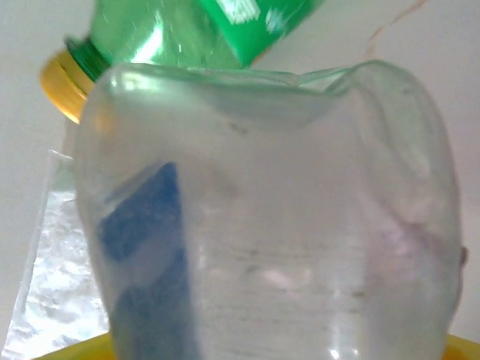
**Working left-to-right across the frame, which of the yellow cap at pixel 66,85 and the bottle at pixel 180,33 gets handled last, the yellow cap at pixel 66,85 or the bottle at pixel 180,33?
A) the yellow cap B) the bottle**
B

**Reading the objects left to right like words in a sentence, does the yellow cap at pixel 66,85 come before or after the bottle at pixel 180,33?
A) after B) before**
B

